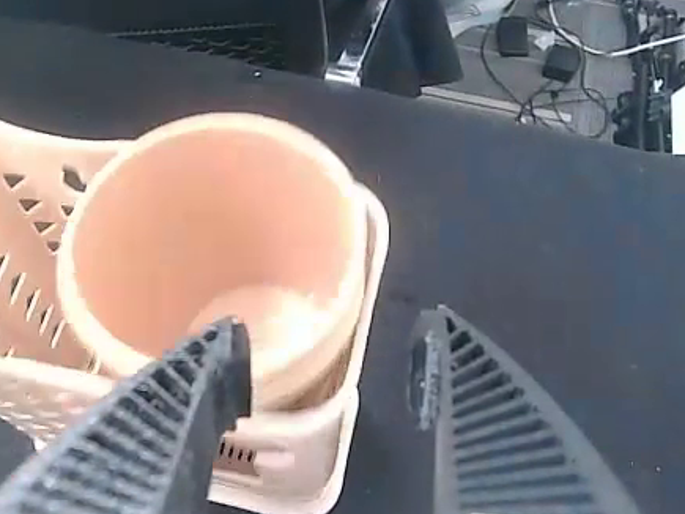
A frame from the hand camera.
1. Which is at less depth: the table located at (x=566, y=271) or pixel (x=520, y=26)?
table located at (x=566, y=271)
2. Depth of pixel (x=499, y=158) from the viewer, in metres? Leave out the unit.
0.401
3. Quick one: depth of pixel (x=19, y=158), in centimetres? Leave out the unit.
24.8
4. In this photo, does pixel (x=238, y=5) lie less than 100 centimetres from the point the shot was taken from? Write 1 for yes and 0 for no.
1
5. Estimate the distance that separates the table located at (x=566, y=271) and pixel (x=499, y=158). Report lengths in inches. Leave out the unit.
2.9
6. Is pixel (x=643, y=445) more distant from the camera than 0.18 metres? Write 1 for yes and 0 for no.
1
